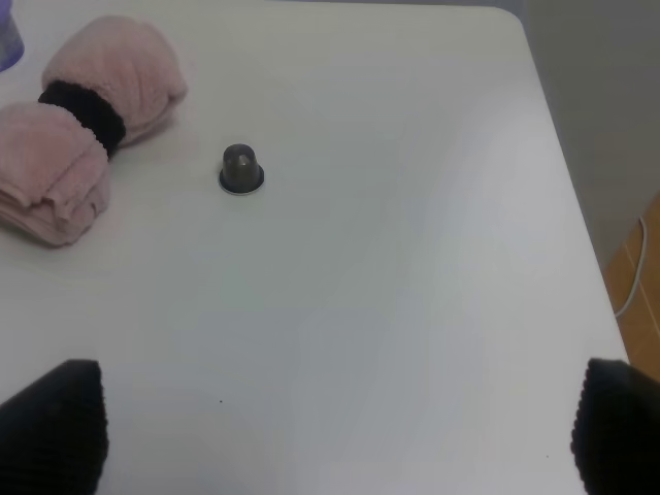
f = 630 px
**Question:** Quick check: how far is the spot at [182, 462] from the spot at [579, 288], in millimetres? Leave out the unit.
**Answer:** 297

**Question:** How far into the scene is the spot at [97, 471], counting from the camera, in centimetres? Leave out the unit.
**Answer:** 12

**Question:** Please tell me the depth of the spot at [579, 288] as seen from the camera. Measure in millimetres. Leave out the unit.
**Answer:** 459

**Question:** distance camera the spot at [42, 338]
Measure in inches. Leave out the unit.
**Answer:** 16

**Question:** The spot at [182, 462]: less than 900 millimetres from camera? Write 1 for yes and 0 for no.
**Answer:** 1

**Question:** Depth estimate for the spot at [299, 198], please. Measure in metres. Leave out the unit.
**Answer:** 0.49

